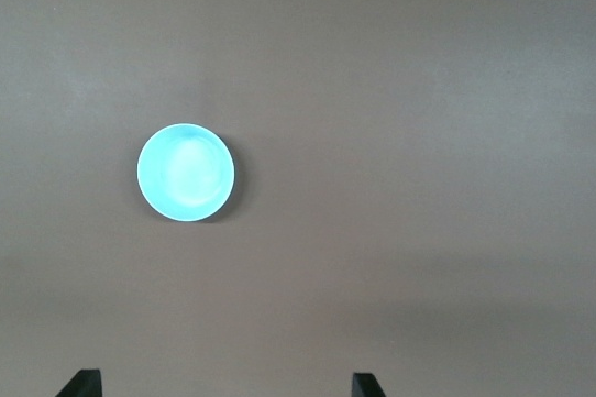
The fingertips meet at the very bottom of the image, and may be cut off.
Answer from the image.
does the blue bowl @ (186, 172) fall within 20 centimetres of gripper tips
Answer: No
